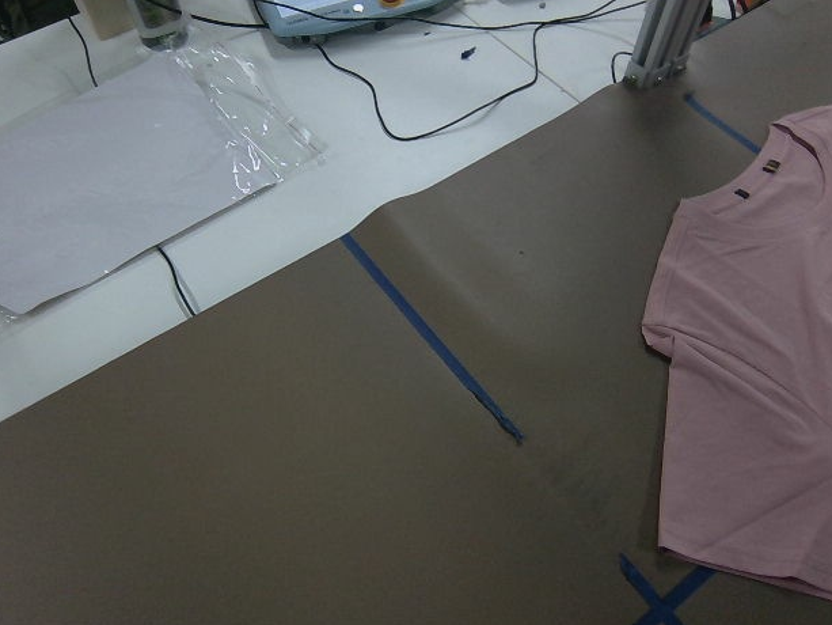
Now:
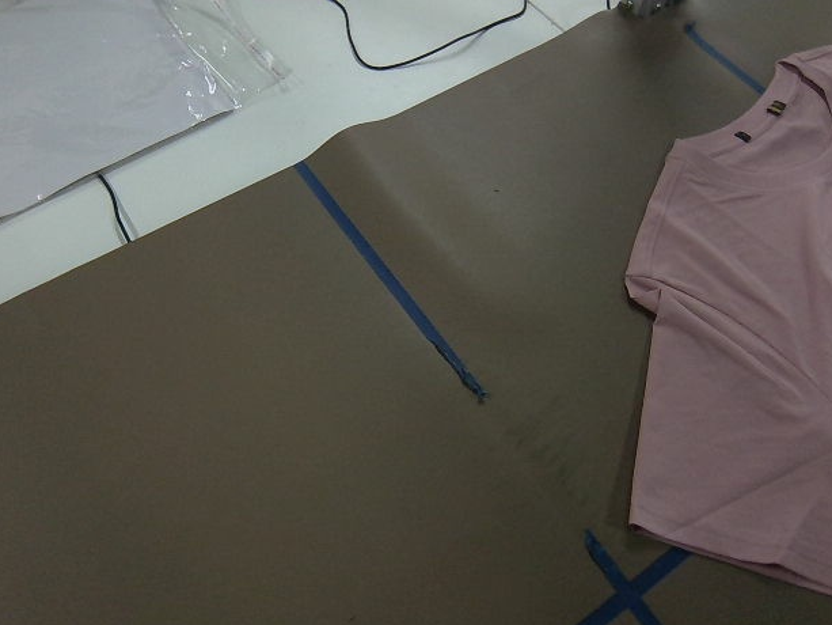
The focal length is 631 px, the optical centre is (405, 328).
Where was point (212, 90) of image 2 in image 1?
[256, 166]
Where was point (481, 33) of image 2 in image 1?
[497, 102]
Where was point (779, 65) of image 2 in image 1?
[772, 127]
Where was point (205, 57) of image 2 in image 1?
[249, 136]
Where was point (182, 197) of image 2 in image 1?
[236, 264]
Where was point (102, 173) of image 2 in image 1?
[161, 246]
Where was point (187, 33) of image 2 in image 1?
[232, 115]
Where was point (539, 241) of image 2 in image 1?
[563, 295]
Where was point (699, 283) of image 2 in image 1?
[709, 328]
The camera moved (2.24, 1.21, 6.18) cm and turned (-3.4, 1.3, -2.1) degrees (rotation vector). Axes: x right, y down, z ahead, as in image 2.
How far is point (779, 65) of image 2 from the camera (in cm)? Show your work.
Same point in image 1: (772, 127)
Lens distortion: small
Without the rotation = (772, 127) rotated by (3.4, -1.3, 2.1) degrees = (768, 101)
Disparity in y = 101 − 65 = 36 px
Pixels from centre = 101 − 328 = -227 px
Depth = (focal length × move down − pixels from centre × move ahead) / disparity = (631 × 1.21 − (-227) × 6.18) / 36 = (763.51 − (-1402.86)) / 36 = 2166.37 / 36 = 60.2 cm
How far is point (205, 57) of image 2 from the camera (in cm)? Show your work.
Same point in image 1: (249, 136)
Lens distortion: small
Without the rotation = (249, 136) rotated by (3.4, -1.3, 2.1) degrees = (238, 87)
Disparity in x = 238 − 205 = 33 px
Pixels from centre = 238 − 405 = -167 px
Depth = (focal length × move right − pixels from centre × move ahead) / disparity = (631 × 2.24 − (-167) × 6.18) / 33 = (1413.44 − (-1032.06)) / 33 = 2445.5 / 33 = 74.1 cm
